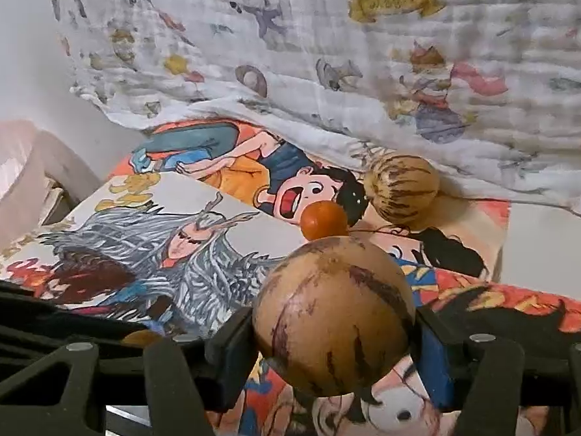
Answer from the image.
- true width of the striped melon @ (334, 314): 43 millimeters
